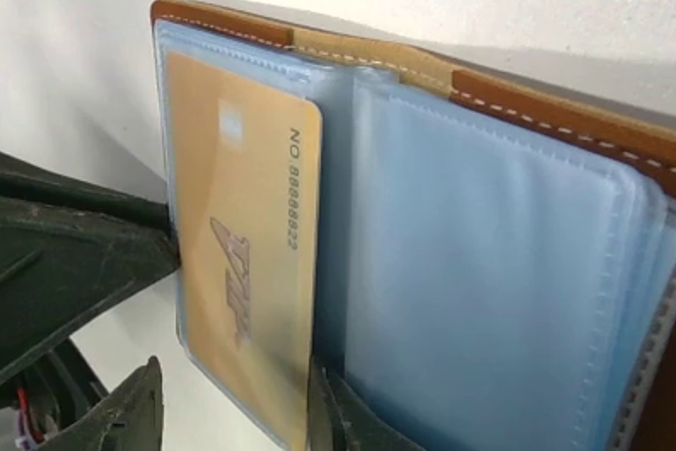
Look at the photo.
- Which half of the picture (right or left) would you mask so that the wallet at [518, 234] disappears?
A. left
B. right
- B
- Does nudging the tan-gold credit card at [244, 137] toward the right edge of the picture mean closing in on the wallet sideways?
A. no
B. yes
- B
- Stretching a string straight from the camera to each, which of the wallet or the tan-gold credit card at [244, 137] needs more string?
A. the wallet
B. the tan-gold credit card
- B
- If the tan-gold credit card at [244, 137] and the wallet swapped places, would the tan-gold credit card at [244, 137] look bigger to the camera afterward?
A. yes
B. no
- A
